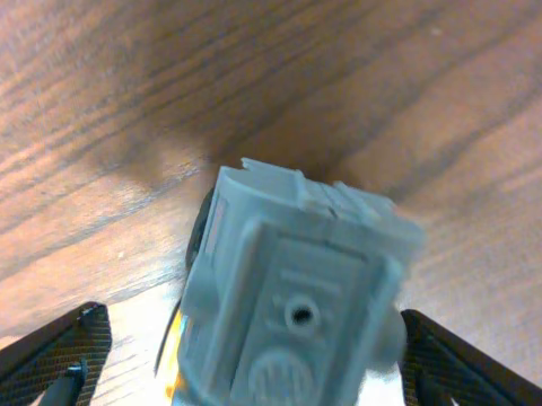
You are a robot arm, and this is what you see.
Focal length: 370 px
Prompt: Depth difference? the surface at (7, 250) vs. the surface at (42, 349). I need it in cm.
Response: 7.5

Prompt: how far between the surface at (382, 46) and the surface at (379, 89)
I need it in cm.
Response: 1.4

Prompt: How distant is the surface at (42, 349) from the surface at (329, 53) in cm?
Response: 11.8

Prompt: How far does the surface at (382, 46) lie from the point of view of this shot in cm?
Response: 12.6

Prompt: camera to the surface at (512, 116) distance pls
I need it in cm.
Response: 13.0

Prompt: Between the surface at (7, 250) and the surface at (484, 249), what's the distance in cm?
Response: 18.8

Prompt: In this image, is the surface at (379, 89) over 7 cm away from the camera? Reply YES or NO.
Response: YES.

